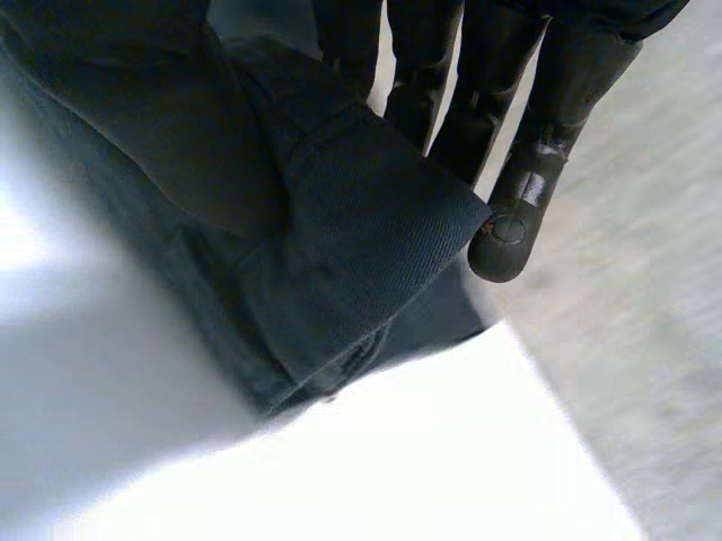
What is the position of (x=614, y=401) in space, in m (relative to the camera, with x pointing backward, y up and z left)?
(-0.524, -0.161, -0.306)

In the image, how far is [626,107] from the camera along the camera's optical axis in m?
0.506

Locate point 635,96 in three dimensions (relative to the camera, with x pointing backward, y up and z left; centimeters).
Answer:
(-50.2, 19.5, -31.8)

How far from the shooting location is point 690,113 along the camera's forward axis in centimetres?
47.9

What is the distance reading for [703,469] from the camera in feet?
1.597

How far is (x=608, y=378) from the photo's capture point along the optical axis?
20.73 inches

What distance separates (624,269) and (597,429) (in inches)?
7.74

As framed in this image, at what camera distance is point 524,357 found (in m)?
0.570

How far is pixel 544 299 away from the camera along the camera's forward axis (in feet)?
1.827

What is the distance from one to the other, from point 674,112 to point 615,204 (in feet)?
0.372

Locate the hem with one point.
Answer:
[361,238]

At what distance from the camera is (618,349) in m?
0.520

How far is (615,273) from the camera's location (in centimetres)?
51.9

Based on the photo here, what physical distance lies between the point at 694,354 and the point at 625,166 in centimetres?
22.4

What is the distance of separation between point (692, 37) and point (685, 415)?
415 mm
